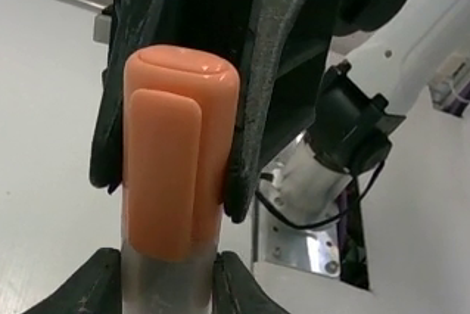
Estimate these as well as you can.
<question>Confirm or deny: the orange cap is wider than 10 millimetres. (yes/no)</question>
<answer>Yes.</answer>
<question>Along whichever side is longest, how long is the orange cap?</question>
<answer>46 millimetres.</answer>
